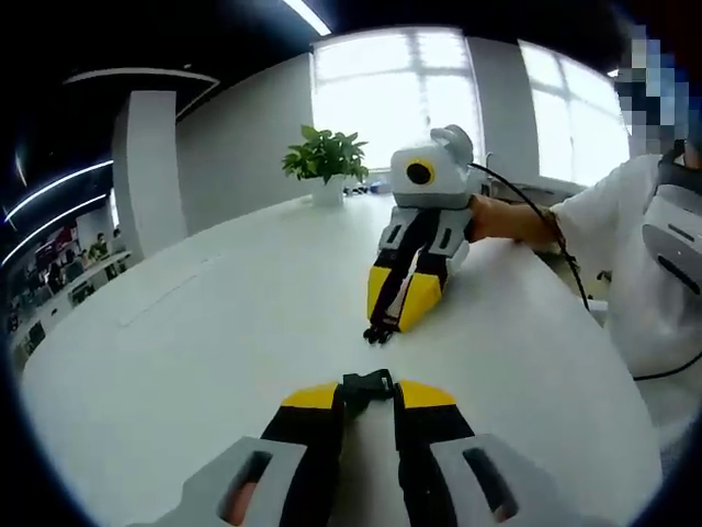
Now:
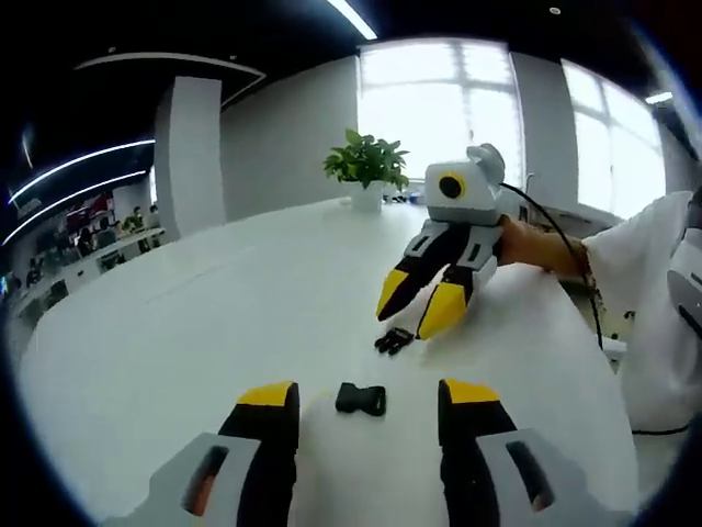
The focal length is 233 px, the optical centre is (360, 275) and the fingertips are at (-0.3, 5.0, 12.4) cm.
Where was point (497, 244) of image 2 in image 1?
[468, 226]
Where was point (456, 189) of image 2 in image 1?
[425, 175]
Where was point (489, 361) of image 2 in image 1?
[473, 338]
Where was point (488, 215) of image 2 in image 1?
[459, 199]
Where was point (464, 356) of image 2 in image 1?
[448, 334]
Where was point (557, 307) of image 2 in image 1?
[534, 276]
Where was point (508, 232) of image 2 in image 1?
[477, 212]
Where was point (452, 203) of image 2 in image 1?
[421, 189]
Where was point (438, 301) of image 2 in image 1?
[415, 290]
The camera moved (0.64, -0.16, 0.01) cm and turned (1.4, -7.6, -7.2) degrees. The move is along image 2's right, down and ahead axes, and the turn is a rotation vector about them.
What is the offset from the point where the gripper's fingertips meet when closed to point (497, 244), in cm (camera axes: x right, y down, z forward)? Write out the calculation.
In image 1: (468, 226)
Lens distortion: too large to triangulate
Depth ~ 18.5 cm
Right of the camera ~ 12.5 cm
Down from the camera ~ -2.9 cm
Offset = (right, down, depth) - fingertips = (12.5, -2.9, 18.5) - (-0.3, 5.0, 12.4) = (12.8, -7.9, 6.1) cm
Between the fingers? no
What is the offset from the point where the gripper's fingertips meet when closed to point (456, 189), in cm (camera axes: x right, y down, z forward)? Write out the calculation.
In image 1: (425, 175)
Lens distortion: too large to triangulate
Depth ~ 18.9 cm
Right of the camera ~ 8.8 cm
Down from the camera ~ -7.9 cm
Offset = (right, down, depth) - fingertips = (8.8, -7.9, 18.9) - (-0.3, 5.0, 12.4) = (9.1, -12.9, 6.5) cm
Between the fingers? no
